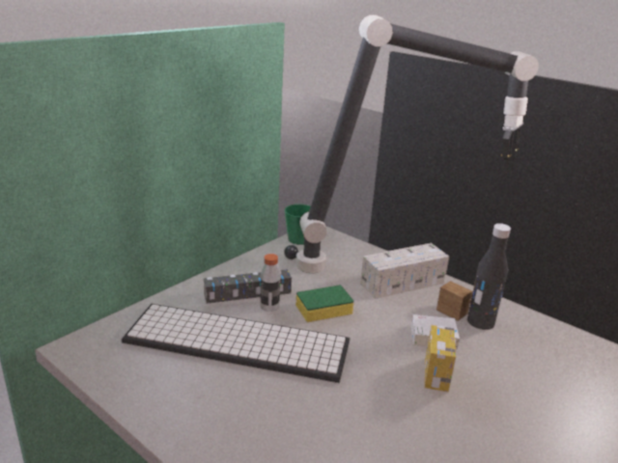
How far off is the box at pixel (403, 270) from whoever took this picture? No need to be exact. The camera sees the box at pixel (403, 270) at a depth of 1.3 m.
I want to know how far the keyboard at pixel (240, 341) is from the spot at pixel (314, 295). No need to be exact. The distance separating the keyboard at pixel (240, 341) and the spot at pixel (314, 295) is roughly 0.2 m.
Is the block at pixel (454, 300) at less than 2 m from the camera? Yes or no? Yes.
